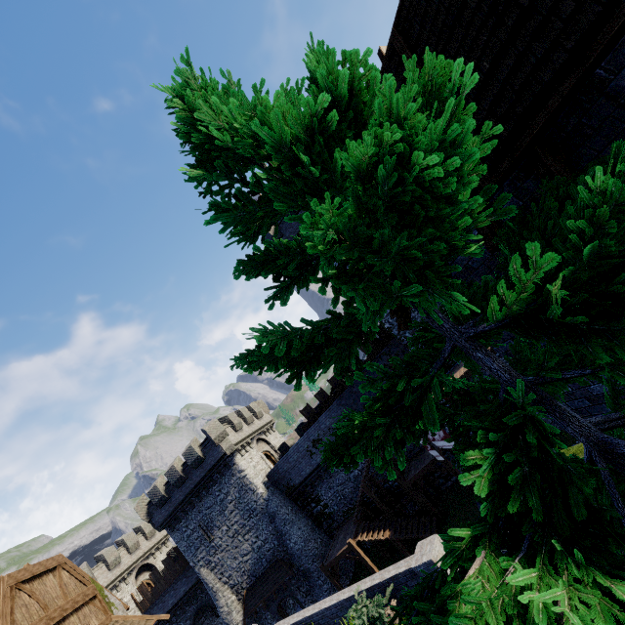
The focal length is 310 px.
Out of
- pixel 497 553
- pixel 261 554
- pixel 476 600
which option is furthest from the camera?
pixel 261 554

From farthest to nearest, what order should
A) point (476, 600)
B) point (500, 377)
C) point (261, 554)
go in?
point (261, 554) > point (500, 377) > point (476, 600)

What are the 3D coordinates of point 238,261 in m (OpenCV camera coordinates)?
(-0.82, -0.57, 3.49)

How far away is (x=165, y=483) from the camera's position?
93.6 feet

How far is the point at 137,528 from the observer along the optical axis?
121 feet

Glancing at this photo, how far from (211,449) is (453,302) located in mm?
30185

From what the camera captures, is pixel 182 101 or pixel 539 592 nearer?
pixel 539 592

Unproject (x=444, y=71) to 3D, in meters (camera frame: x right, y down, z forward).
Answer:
(0.77, -1.40, 1.82)

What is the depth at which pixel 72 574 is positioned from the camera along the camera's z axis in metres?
11.8

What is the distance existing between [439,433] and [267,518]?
1716cm

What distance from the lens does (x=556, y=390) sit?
10.00 ft

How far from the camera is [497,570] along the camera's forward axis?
82.6 inches

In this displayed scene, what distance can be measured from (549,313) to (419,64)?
4.84 m

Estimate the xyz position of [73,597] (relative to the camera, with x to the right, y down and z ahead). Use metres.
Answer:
(-8.40, 10.02, 11.00)

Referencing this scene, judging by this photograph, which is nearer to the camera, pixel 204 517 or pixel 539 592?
pixel 539 592

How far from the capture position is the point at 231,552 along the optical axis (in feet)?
88.4

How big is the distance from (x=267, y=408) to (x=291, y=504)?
1230 cm

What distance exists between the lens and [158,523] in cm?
2825

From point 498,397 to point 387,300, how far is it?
1.92m

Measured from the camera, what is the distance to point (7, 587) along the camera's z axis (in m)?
9.23

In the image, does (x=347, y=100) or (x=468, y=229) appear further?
(x=468, y=229)

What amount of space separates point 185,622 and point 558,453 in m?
43.7

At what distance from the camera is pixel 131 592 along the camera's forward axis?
105 feet
